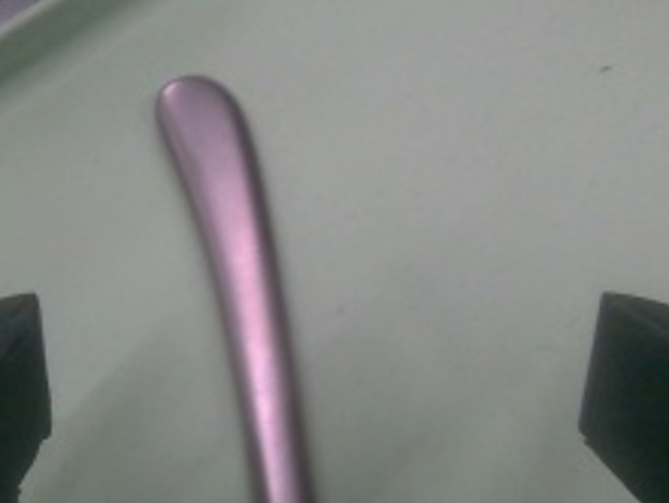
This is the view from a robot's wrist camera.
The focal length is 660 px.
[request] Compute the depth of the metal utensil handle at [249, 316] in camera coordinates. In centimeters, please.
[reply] Roughly 13.0 cm from the viewpoint.
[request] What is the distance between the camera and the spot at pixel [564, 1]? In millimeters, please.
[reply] The camera is 180 mm from the spot at pixel [564, 1].
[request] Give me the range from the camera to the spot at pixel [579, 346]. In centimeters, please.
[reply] It's roughly 14.2 cm from the lens.
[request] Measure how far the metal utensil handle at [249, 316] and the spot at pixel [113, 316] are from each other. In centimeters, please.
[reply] That's roughly 2.7 cm.
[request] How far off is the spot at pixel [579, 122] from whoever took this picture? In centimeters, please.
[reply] Depth: 16.5 cm.
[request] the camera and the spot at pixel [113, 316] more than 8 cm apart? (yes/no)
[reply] yes
